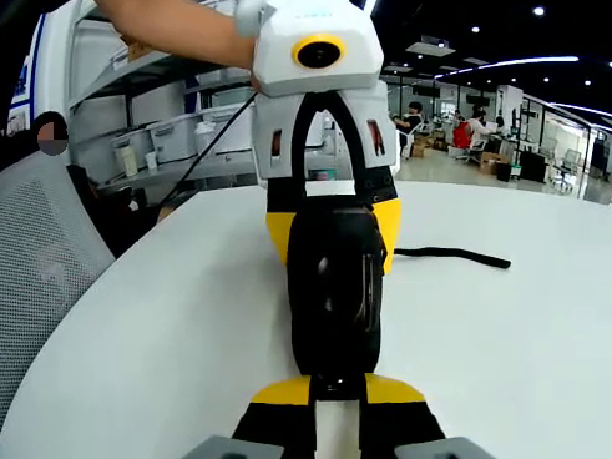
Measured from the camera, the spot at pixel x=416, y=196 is 38.8 cm away.
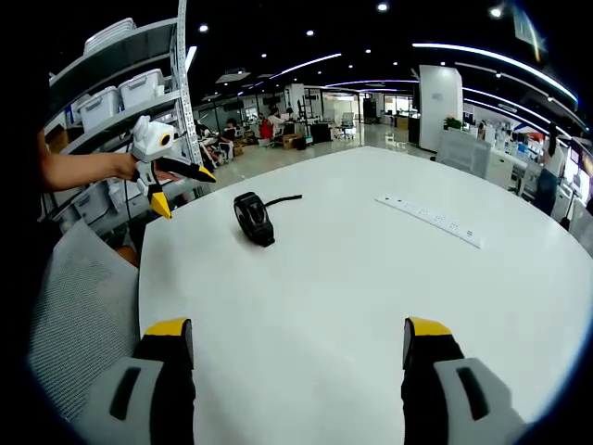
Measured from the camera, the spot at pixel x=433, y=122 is 355.4 cm away.
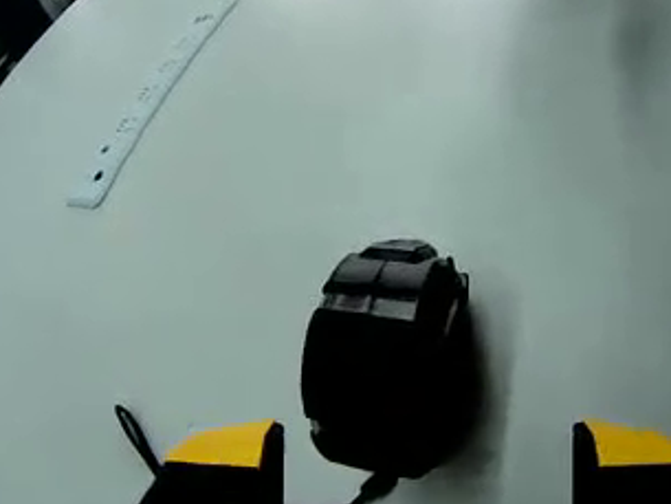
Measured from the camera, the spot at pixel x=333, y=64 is 35.2 cm away.
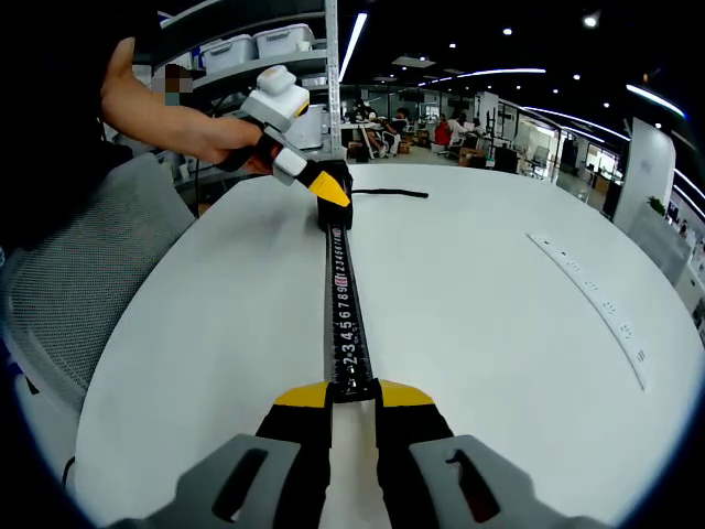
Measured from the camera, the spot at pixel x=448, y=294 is 20.1 cm away.
